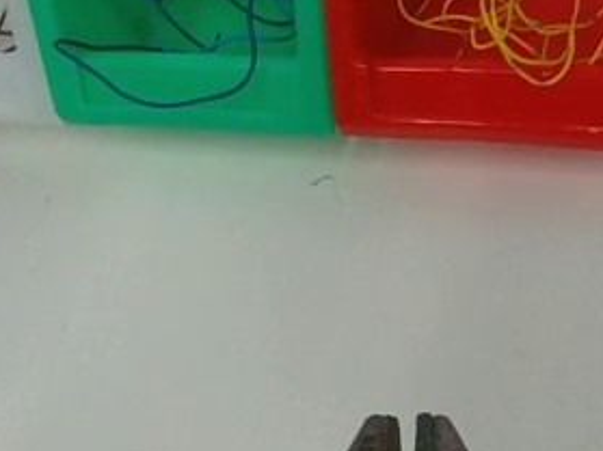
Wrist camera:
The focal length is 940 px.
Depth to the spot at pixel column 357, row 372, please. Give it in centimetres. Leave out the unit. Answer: 33.6
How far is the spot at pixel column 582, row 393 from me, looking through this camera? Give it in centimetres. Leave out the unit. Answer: 30.4
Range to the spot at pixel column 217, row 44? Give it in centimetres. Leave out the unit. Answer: 41.5
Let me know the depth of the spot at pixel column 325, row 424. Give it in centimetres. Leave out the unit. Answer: 33.1
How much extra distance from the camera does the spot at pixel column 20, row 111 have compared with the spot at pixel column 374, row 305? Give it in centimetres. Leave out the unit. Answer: 6.3
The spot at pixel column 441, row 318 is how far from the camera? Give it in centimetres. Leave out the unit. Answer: 33.5
